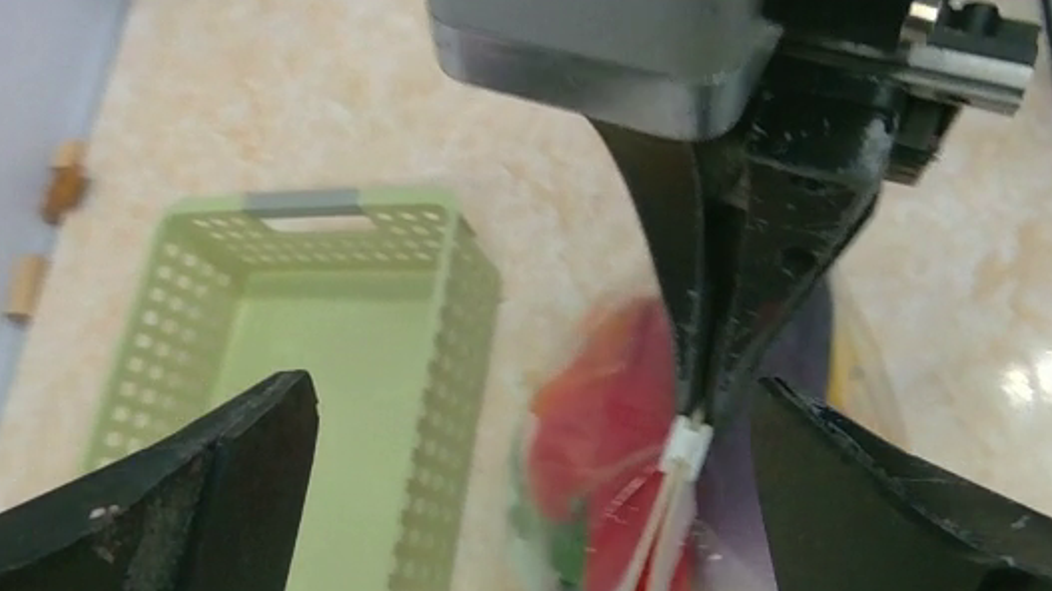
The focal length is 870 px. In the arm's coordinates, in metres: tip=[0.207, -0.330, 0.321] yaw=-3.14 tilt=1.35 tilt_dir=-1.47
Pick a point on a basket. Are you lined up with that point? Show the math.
Basket: at (338, 284)
Where the gripper would land, going straight down: (662, 507)
Offset right in the picture ≈ -0.254 m
Offset up in the picture ≈ 0.201 m
Picture right, in the arm's axes = (cos(yaw), sin(yaw)) = (cos(-3.14), sin(-3.14)) = (-1.000, -0.002)
Picture up, in the arm's axes = (-sin(yaw), cos(yaw)) = (0.002, -1.000)
Move = offset right × picture right + offset up × picture up = -0.254 × (-1.000, -0.002) + 0.201 × (0.002, -1.000) = (0.254, -0.200) m
Goal = tip + move = (0.207, -0.330) + (0.254, -0.200) = (0.461, -0.530) m
Distance to move = √(0.254² + (-0.200)²) = 0.323 m
Lined up (within 0.02 m)? 0.323 ≥ 0.02, so no
